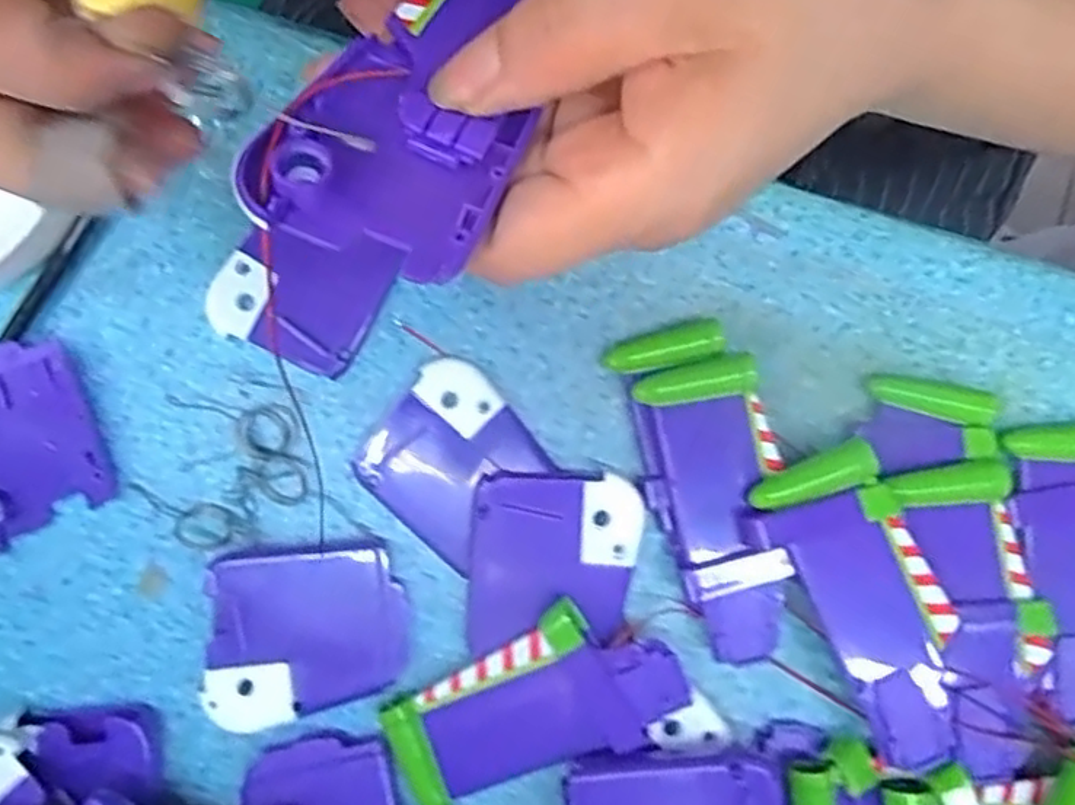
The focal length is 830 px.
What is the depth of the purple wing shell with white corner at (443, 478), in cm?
26.9
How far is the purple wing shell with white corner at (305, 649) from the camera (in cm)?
25.6
